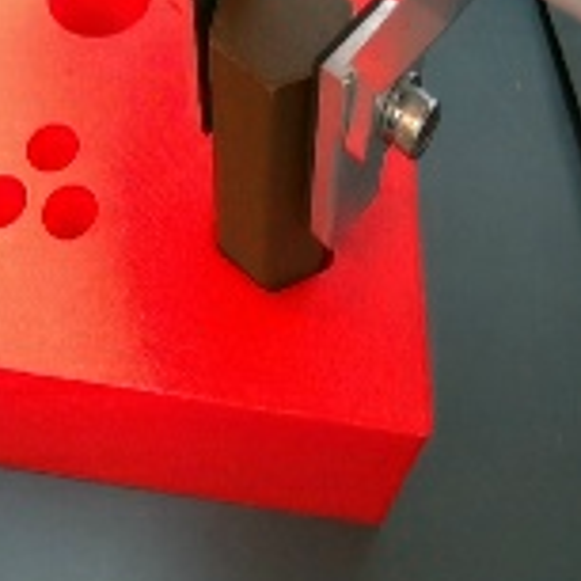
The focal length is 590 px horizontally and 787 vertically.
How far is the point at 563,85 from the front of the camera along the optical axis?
29.4cm

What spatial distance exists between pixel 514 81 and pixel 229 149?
200 mm

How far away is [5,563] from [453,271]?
0.172m

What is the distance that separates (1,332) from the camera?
0.464ft

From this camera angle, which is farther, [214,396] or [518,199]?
[518,199]

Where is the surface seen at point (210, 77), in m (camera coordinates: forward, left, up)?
(0.131, 0.018, 0.036)

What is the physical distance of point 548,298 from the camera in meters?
0.234

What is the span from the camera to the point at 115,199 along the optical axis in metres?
0.164

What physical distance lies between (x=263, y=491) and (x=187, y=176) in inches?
2.87

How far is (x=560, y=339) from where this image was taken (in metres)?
0.226

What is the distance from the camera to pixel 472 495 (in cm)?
19.4

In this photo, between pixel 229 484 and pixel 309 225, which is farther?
pixel 229 484

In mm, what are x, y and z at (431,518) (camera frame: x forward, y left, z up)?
(189, -43, -53)

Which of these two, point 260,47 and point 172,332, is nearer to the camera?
point 260,47

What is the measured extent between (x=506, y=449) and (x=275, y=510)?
0.080m

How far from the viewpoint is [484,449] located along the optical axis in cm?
20.2

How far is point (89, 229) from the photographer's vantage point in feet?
0.565

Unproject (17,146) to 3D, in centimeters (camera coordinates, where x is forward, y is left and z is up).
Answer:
(16.8, 8.0, 3.2)

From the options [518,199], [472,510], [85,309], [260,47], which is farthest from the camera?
[518,199]

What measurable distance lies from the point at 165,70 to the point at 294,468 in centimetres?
10.3

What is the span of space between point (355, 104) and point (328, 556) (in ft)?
0.353

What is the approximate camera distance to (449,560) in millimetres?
184

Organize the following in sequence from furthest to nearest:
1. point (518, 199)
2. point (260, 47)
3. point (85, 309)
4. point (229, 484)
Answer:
point (518, 199) → point (229, 484) → point (85, 309) → point (260, 47)
